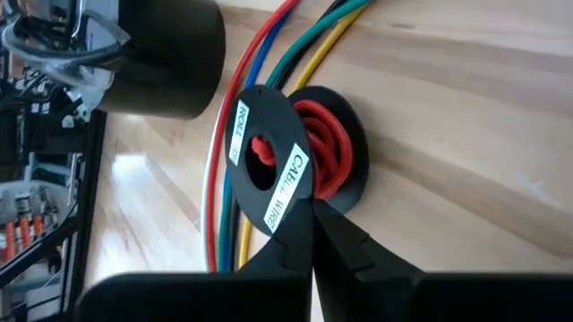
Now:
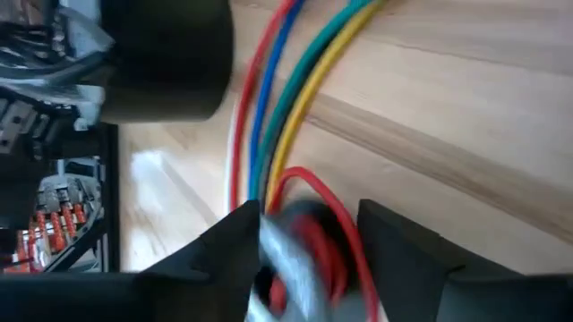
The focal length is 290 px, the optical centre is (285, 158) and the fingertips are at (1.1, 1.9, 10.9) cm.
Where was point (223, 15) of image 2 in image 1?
[217, 31]
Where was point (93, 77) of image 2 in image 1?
[109, 63]
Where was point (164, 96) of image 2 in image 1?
[162, 90]
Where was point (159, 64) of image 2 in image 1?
[162, 63]
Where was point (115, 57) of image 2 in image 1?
[130, 50]
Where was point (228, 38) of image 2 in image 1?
[219, 49]
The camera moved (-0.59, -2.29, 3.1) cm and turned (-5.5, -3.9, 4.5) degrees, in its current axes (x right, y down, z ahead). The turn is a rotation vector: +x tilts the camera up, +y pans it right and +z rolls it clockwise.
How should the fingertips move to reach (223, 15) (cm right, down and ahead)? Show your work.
Same point in image 1: (217, 31)
Lens distortion: small
Corrected for the turn = (217, 31) rotated by (5.5, 3.9, -4.5) degrees = (224, 4)
Parallax in y = 4 − 15 = -11 px
Pixels from centre = 4 − 158 = -154 px
Depth = (focal length × move down − pixels from centre × move ahead) ÷ parallax = (290 × (-2.29) − (-154) × 3.1) ÷ (-11) = (-664.1 − (-477.4)) ÷ (-11) = -186.7 ÷ (-11) = 17.0 cm
Right of the camera = (x − centre x) × depth ÷ focal length = (223 − 285) × 17.0 ÷ 290 = -3.6 cm
Down from the camera = (y − centre y) × depth ÷ focal length = (15 − 158) × 17.0 ÷ 290 = -8.4 cm
From the fingertips = (right, down, depth) − fingertips = (-3.6, -8.4, 17.0) − (1.1, 1.9, 10.9) = (-4.7, -10.3, 6.1) cm
Between the fingers? no
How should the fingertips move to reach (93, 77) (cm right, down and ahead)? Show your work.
Same point in image 1: (109, 63)
Lens distortion: small
Corrected for the turn = (109, 63) rotated by (5.5, 3.9, -4.5) degrees = (122, 49)
Parallax in x = 122 − 93 = 29 px
Pixels from centre = 122 − 285 = -163 px
Depth = (focal length × move right − pixels from centre × move ahead) ÷ parallax = (290 × (-0.59) − (-163) × 3.1) ÷ 29 = (-171.1 − (-505.3)) ÷ 29 = 334.2 ÷ 29 = 11.5 cm
Right of the camera = (x − centre x) × depth ÷ focal length = (93 − 285) × 11.5 ÷ 290 = -7.6 cm
Down from the camera = (y − centre y) × depth ÷ focal length = (77 − 158) × 11.5 ÷ 290 = -3.2 cm
From the fingertips = (right, down, depth) − fingertips = (-7.6, -3.2, 11.5) − (1.1, 1.9, 10.9) = (-8.7, -5.1, 0.6) cm
Between the fingers? no
